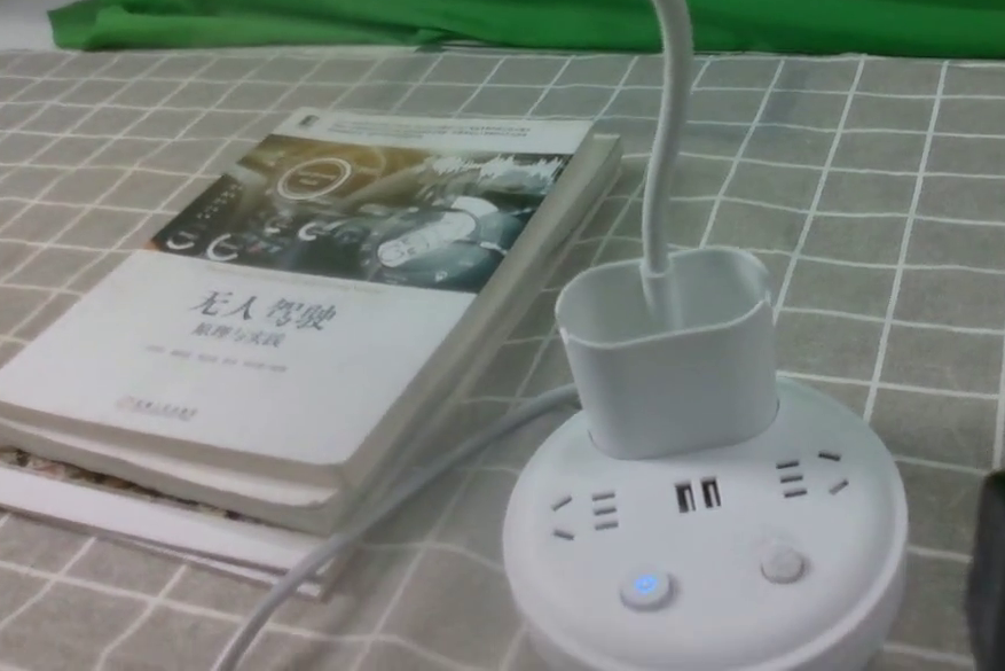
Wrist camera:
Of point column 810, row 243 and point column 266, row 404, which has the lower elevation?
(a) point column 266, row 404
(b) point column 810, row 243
(b)
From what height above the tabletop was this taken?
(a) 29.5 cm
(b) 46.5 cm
(a)
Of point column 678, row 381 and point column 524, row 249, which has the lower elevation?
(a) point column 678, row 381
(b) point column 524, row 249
(b)
